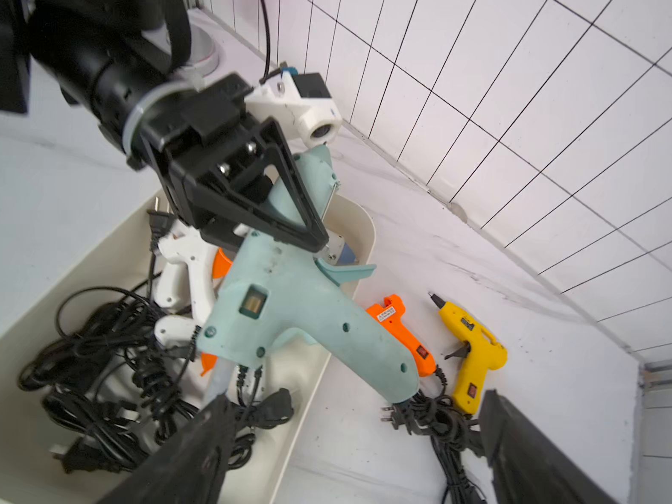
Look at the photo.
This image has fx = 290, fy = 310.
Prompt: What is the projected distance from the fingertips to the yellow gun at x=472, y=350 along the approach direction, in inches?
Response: 9.3 in ahead.

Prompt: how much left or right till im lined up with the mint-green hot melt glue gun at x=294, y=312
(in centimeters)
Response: 4.5 cm left or so.

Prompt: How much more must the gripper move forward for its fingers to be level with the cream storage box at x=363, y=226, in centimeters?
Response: 31.6 cm from the fingertips.

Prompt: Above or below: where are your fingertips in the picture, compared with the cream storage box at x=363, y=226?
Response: The fingertips appear below the cream storage box at x=363, y=226 in the picture.

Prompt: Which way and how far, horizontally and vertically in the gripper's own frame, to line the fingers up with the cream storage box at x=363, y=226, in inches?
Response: It's 0.1 in left and 2.8 in down in the gripper's frame.

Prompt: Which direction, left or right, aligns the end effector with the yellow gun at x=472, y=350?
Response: Right.

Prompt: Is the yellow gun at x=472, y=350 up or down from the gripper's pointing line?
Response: In the gripper's frame, pointing straight at the yellow gun at x=472, y=350 requires the gripper to move down.

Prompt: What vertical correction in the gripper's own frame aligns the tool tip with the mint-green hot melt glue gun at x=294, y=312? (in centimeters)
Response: It's 3.1 cm down.

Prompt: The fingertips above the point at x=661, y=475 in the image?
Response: Yes.

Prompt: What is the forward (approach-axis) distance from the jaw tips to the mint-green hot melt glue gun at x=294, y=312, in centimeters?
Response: 8.7 cm forward.

